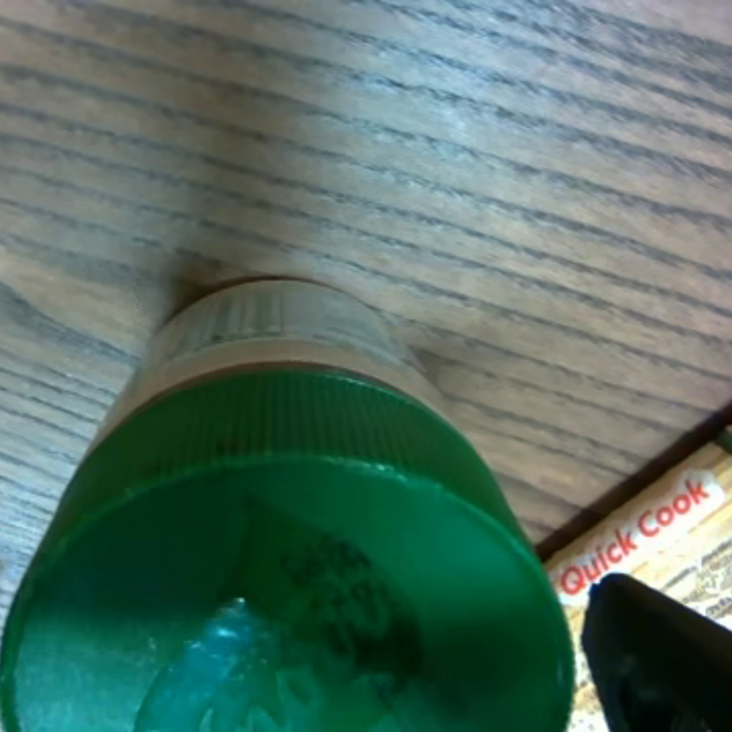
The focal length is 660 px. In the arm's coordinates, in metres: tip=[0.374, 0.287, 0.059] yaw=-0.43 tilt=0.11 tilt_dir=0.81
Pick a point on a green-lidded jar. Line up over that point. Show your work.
Green-lidded jar: at (287, 580)
Spot straight below the gripper: (273, 605)
Offset right in the picture: about 0.001 m
Offset up in the picture: about 0.017 m
Picture right, in the arm's axes = (cos(yaw), sin(yaw)) = (cos(-0.43), sin(-0.43)) = (0.909, -0.417)
Picture up, in the arm's axes = (-sin(yaw), cos(yaw)) = (0.417, 0.909)
Move = offset right * picture right + offset up * picture up = 0.001 * (0.909, -0.417) + 0.017 * (0.417, 0.909) = (0.008, 0.015) m
Target = tip + move = (0.374, 0.287) + (0.008, 0.015) = (0.382, 0.302) m
Distance to move = sqrt(0.008^2 + 0.015^2) = 0.017 m
Lined up already (within 0.02 m)? 0.017 < 0.02, so yes
